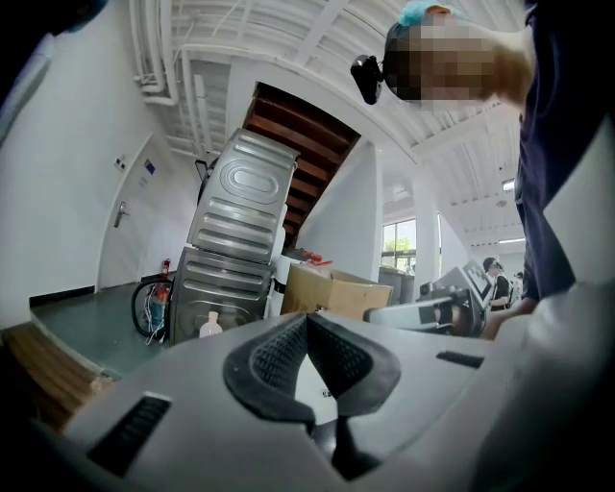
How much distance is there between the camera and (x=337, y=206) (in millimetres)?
1846

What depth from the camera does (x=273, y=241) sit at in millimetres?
849

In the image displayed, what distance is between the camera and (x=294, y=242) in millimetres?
2875

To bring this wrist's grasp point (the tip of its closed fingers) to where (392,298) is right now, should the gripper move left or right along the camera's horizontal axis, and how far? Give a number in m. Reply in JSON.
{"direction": "right", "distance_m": 0.949}

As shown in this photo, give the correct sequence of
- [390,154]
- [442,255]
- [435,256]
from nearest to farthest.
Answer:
[435,256] < [390,154] < [442,255]

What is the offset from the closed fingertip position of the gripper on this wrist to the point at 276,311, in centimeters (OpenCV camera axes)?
(-30.1, 58.5, 117.9)

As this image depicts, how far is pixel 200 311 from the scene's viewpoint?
629 millimetres

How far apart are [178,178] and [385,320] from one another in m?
3.610

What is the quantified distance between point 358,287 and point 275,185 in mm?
792

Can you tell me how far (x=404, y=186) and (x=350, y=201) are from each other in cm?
142.4

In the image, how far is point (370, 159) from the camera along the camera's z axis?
4.733 ft

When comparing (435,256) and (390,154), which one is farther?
(390,154)

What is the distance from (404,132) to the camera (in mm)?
1316

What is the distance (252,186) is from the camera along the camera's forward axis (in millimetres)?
813

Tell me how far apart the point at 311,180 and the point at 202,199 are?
5.106 ft

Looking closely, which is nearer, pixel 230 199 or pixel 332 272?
pixel 230 199

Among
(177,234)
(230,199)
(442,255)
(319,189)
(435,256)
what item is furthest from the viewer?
(177,234)

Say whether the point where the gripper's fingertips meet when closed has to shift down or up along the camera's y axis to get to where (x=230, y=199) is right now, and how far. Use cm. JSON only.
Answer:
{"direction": "up", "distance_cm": 31.3}

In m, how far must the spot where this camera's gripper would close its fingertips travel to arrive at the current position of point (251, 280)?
0.750

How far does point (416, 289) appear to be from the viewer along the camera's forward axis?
4.791 ft

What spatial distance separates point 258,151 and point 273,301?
4.203 ft

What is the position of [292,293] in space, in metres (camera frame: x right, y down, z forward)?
(-0.101, 0.340, 0.975)

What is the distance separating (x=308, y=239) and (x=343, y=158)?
1335 mm

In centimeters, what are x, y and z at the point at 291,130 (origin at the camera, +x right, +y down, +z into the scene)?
(-18.4, -135.8, 144.8)

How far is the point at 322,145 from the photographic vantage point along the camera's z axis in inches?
63.84

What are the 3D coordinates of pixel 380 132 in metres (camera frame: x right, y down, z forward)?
(0.784, -1.216, 1.231)

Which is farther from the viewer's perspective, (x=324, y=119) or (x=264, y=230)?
(x=324, y=119)
